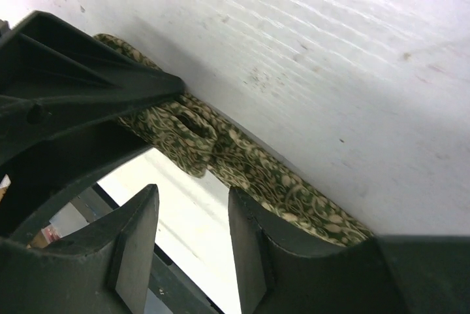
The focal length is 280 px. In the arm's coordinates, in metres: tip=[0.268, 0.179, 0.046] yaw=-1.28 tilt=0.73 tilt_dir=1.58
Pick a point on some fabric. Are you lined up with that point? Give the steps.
Fabric: pixel (199, 140)
Where the gripper would land if it went straight down: (219, 168)
Gap right in the image: about -0.006 m
Gap up in the image: about 0.023 m
Image right, in the arm's axes = (cos(yaw), sin(yaw)) = (cos(-1.28), sin(-1.28)) = (0.287, -0.958)
Image up, in the arm's axes = (-sin(yaw), cos(yaw)) = (0.958, 0.287)
Move = gap right * image right + gap up * image up = -0.006 * (0.287, -0.958) + 0.023 * (0.958, 0.287) = (0.020, 0.012) m
Goal = tip + move = (0.268, 0.179) + (0.020, 0.012) = (0.288, 0.191) m
Length of the move = sqrt(0.020^2 + 0.012^2) = 0.023 m
Lined up (within 0.02 m)? 0.023 >= 0.02, so no
